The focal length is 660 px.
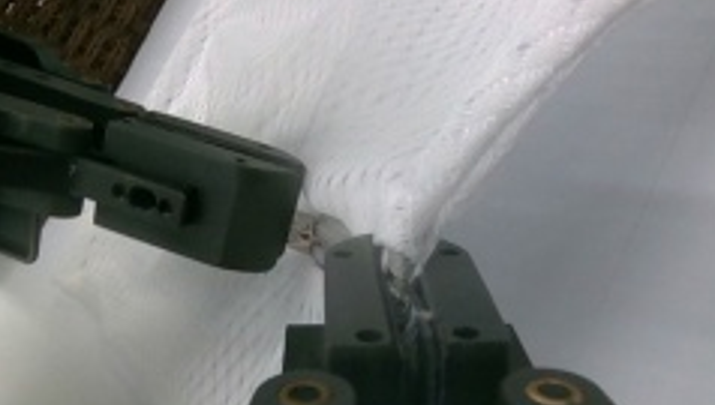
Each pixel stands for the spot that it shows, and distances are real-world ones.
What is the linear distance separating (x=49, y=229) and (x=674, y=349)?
333mm

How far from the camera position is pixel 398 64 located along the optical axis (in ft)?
0.699

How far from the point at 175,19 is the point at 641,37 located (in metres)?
0.280

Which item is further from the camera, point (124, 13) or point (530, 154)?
point (124, 13)

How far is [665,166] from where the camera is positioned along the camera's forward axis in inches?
5.98

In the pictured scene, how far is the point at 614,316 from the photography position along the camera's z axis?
0.471 feet

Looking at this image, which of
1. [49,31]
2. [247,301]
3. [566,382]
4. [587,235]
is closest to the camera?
[566,382]

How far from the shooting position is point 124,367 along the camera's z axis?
0.258m

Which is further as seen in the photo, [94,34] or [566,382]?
[94,34]

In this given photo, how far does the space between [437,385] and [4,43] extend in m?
0.150

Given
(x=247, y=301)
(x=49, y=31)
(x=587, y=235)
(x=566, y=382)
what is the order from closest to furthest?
1. (x=566, y=382)
2. (x=587, y=235)
3. (x=247, y=301)
4. (x=49, y=31)

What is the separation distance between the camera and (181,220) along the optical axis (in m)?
0.131

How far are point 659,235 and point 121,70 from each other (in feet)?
1.086

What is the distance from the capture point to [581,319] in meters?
0.148

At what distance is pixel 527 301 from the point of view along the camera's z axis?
158 millimetres

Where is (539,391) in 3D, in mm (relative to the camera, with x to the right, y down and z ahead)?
(20, 21, 70)

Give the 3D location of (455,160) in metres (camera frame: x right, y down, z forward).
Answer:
(0.018, -0.008, 0.125)

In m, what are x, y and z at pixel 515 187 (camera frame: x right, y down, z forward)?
(0.041, -0.004, 0.175)

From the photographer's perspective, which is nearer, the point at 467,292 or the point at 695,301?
the point at 467,292

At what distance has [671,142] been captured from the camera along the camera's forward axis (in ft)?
0.503

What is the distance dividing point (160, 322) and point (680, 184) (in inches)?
7.49

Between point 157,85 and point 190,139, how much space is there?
225mm

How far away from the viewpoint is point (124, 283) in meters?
0.285
